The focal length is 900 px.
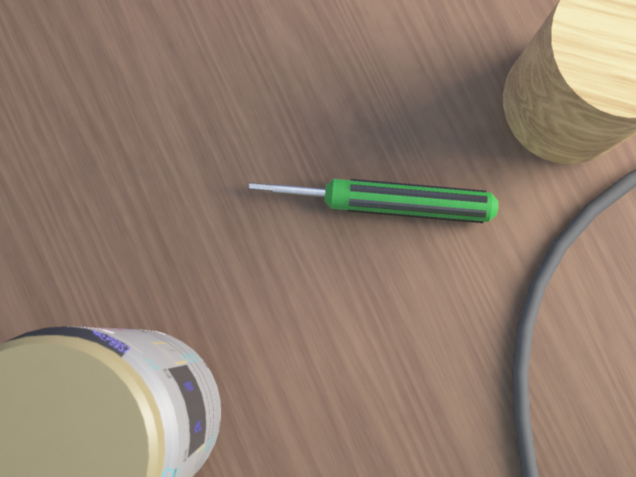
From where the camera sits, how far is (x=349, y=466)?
1.203 feet

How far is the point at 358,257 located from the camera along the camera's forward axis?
376 millimetres

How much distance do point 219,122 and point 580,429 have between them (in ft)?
0.643

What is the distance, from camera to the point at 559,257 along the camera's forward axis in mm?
370

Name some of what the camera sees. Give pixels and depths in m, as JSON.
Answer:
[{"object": "screwdriver", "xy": [397, 199], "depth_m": 0.366}]

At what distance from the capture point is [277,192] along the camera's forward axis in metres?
0.371

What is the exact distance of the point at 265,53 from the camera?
0.385 m

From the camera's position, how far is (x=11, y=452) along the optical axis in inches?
9.20

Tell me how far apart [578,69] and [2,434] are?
211 mm

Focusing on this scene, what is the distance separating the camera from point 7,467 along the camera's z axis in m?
0.233

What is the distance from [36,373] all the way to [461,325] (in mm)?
191

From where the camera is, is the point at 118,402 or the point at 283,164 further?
the point at 283,164

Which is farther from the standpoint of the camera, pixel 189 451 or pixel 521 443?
pixel 521 443

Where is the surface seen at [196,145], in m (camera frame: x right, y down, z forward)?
(-0.051, -0.039, 0.381)

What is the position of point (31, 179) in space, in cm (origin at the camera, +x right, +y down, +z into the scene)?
(-12.0, -2.5, 38.0)

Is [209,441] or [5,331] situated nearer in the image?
[209,441]

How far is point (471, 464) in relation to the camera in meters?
0.367

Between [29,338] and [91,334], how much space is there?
2.1 cm
